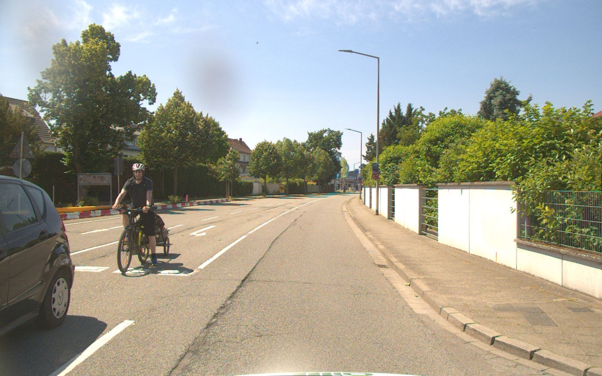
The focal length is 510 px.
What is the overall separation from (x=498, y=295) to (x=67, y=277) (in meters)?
5.68

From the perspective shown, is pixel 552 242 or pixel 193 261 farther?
pixel 193 261

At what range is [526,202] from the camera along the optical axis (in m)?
9.13

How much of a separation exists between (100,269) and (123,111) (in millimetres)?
25200

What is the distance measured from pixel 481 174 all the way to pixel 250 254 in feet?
17.9

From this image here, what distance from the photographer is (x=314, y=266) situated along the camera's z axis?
10.2 meters

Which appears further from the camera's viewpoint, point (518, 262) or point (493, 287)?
point (518, 262)

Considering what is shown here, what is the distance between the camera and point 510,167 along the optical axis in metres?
9.69

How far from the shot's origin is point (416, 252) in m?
11.8

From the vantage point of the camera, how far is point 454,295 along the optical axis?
7328 mm

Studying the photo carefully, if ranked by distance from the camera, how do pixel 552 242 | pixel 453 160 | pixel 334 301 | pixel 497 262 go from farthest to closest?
pixel 453 160
pixel 497 262
pixel 552 242
pixel 334 301

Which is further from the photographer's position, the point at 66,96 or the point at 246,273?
the point at 66,96

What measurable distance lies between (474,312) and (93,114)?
97.8ft

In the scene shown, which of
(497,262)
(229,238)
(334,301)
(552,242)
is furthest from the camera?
(229,238)

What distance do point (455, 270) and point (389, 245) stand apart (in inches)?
153

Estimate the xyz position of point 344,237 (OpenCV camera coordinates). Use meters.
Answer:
(1.21, 1.60, 16.11)

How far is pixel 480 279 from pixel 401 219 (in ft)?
38.5

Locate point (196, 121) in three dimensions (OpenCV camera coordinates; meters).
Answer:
(-9.28, -5.16, 43.05)

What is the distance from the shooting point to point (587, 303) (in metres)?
6.71

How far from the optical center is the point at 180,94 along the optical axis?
144 feet

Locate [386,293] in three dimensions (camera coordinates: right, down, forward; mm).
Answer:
(1249, 1606, 7836)

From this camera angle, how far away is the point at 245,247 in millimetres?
12939

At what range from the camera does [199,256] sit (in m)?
11.1
